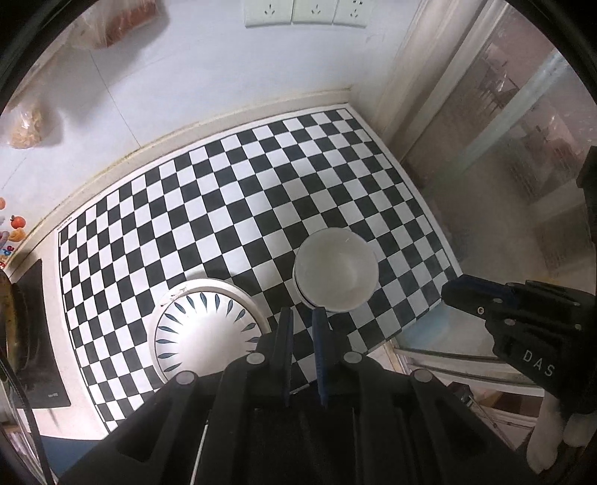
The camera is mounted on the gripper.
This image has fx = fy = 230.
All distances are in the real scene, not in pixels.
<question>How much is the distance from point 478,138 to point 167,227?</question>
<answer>68 cm</answer>
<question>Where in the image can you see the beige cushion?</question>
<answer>I can't find the beige cushion in this picture.</answer>
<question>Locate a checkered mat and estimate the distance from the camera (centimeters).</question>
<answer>238,194, 42 cm</answer>
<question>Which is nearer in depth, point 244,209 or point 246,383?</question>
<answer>point 246,383</answer>
